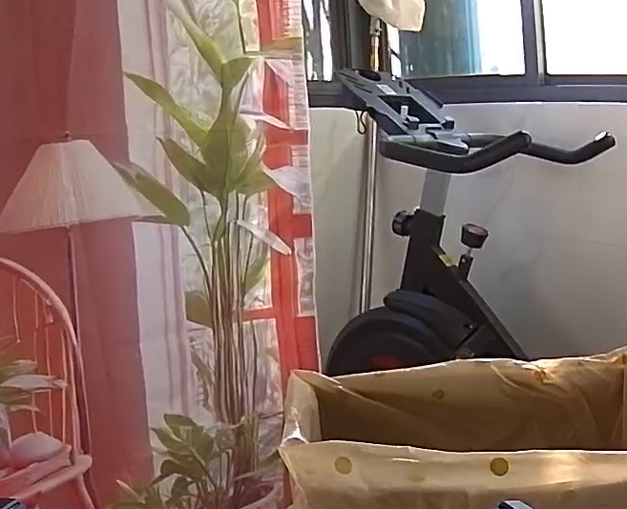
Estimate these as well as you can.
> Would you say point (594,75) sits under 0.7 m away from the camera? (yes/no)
No.
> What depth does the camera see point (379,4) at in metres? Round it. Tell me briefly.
It's roughly 1.8 m from the lens.
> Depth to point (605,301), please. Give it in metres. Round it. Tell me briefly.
The depth is 1.4 m.
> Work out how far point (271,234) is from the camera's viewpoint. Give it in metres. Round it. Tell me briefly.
The camera is 1.2 m from point (271,234).
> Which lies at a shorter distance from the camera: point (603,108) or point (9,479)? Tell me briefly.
That's point (9,479).
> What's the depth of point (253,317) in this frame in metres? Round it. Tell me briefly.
That's 1.2 m.
